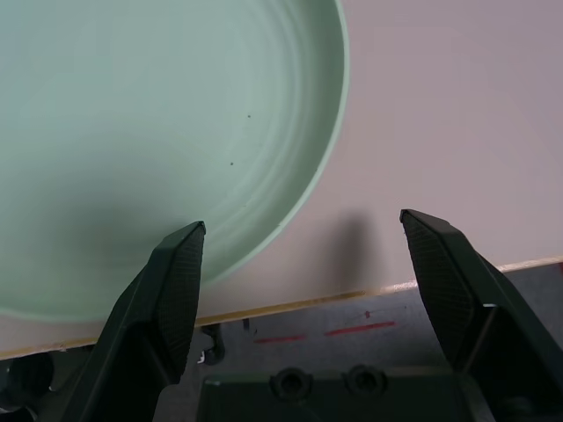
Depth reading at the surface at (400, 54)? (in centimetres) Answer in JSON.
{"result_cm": 17}

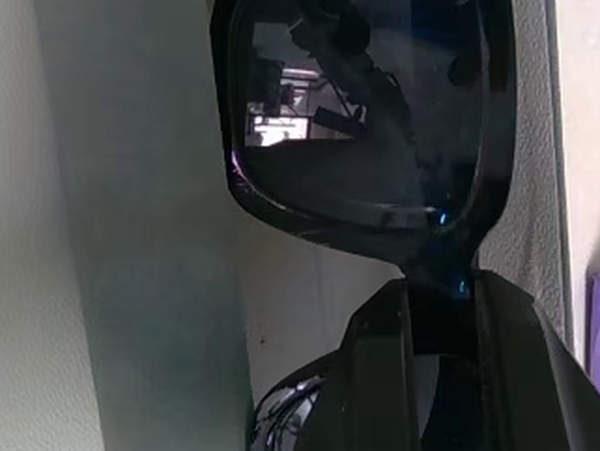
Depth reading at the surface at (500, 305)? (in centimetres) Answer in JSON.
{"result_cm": 11}

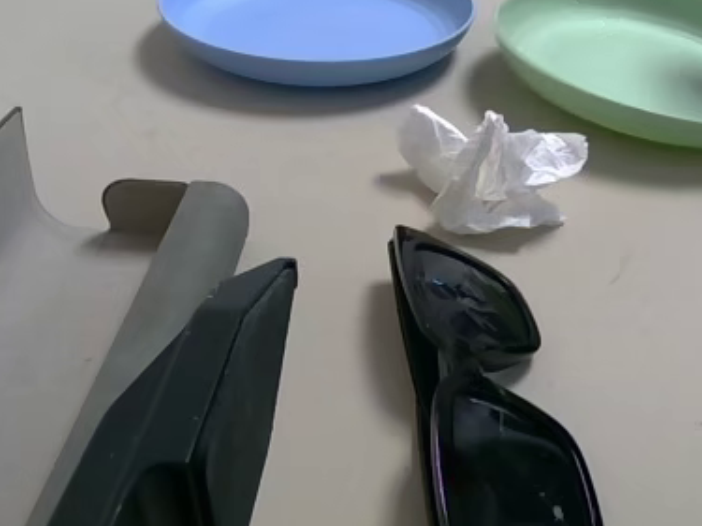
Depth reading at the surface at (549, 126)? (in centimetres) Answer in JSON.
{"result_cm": 40}

